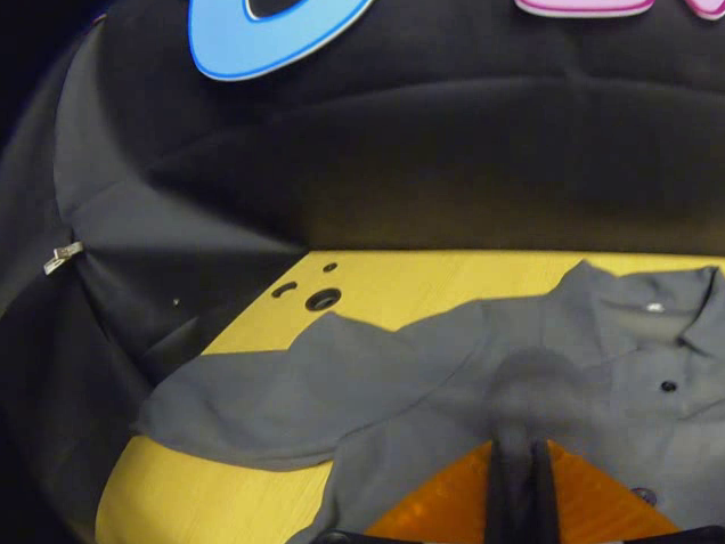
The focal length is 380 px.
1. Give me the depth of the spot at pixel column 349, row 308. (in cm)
48.2 cm.
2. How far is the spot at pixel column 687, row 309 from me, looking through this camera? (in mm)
256 mm.
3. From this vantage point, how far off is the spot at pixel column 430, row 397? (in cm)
30.0 cm.
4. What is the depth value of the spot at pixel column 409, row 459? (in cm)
24.0 cm.
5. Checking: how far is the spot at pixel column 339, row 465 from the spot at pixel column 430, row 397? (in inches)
4.2 in.
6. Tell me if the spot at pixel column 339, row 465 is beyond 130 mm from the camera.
Yes.
